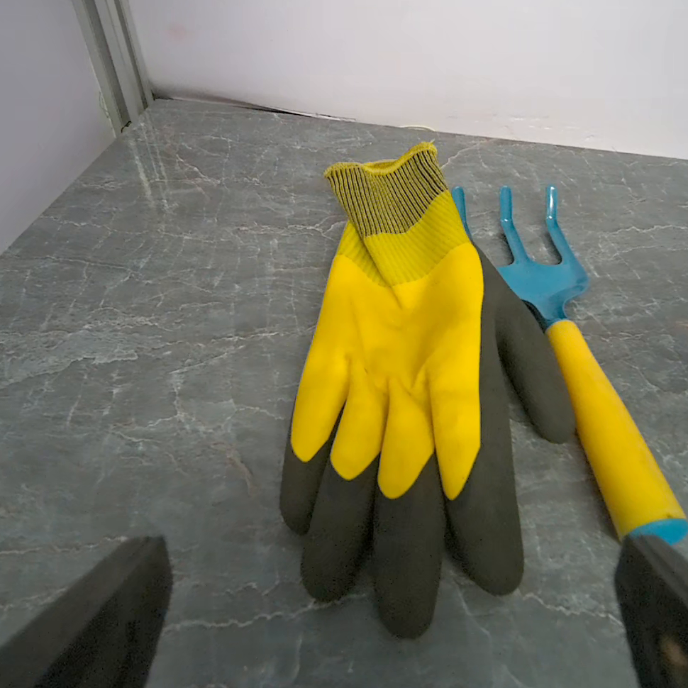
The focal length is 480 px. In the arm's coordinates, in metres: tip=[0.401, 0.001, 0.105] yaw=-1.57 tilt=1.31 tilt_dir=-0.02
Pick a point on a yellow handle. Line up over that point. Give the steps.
Yellow handle: pixel (645, 511)
Spot straight below the gripper: (365, 678)
Offset right in the image ≈ 0.102 m
Offset up in the image ≈ 0.043 m
Image right, in the arm's axes = (cos(yaw), sin(yaw)) = (cos(-1.57), sin(-1.57)) = (0.001, -1.000)
Image up, in the arm's axes = (-sin(yaw), cos(yaw)) = (1.000, 0.001)
Move = offset right · image right + offset up · image up = 0.102 · (0.001, -1.000) + 0.043 · (1.000, 0.001) = (0.043, -0.102) m
Goal = tip + move = (0.401, 0.001) + (0.043, -0.102) = (0.444, -0.101) m
Length of the move = √(0.043² + (-0.102)²) = 0.111 m
Lined up already (within 0.02 m)? 0.111 ≥ 0.02, so no
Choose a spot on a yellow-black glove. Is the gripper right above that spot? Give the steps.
Yellow-black glove: pixel (423, 327)
Spot straight below the gripper: (365, 678)
Offset right in the image ≈ 0.024 m
Offset up in the image ≈ 0.123 m
Image right, in the arm's axes = (cos(yaw), sin(yaw)) = (cos(-1.57), sin(-1.57)) = (0.001, -1.000)
Image up, in the arm's axes = (-sin(yaw), cos(yaw)) = (1.000, 0.001)
Move = offset right · image right + offset up · image up = 0.024 · (0.001, -1.000) + 0.123 · (1.000, 0.001) = (0.123, -0.024) m
Goal = tip + move = (0.401, 0.001) + (0.123, -0.024) = (0.524, -0.023) m
Length of the move = √(0.123² + (-0.024)²) = 0.125 m
Lined up (within 0.02 m)? 0.125 ≥ 0.02, so no
